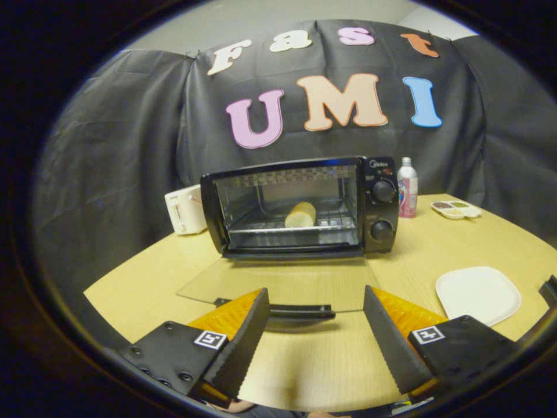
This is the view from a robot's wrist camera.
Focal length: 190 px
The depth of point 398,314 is 7.9 cm.
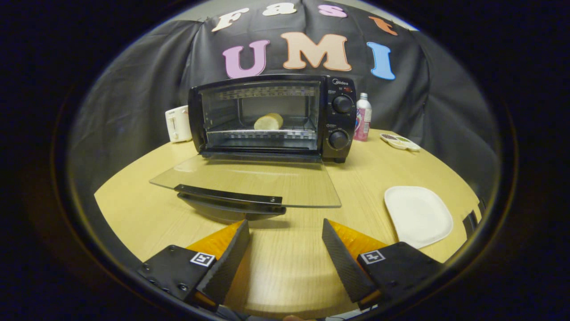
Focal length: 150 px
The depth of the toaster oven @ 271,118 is 27.2 cm.
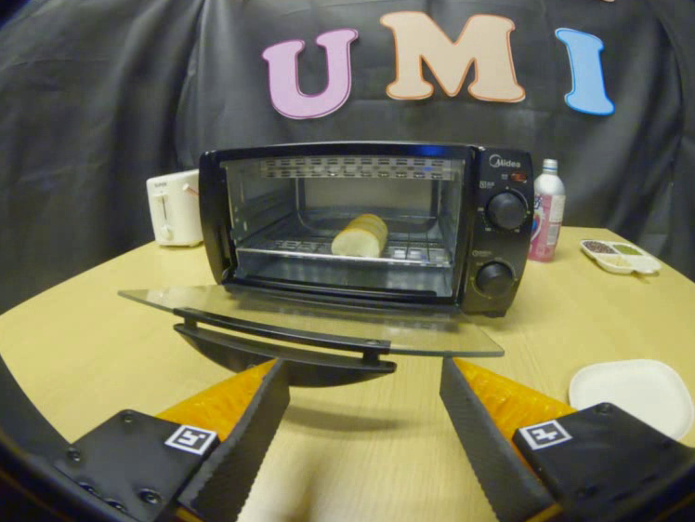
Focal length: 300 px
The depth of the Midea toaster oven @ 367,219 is 34.4 cm.
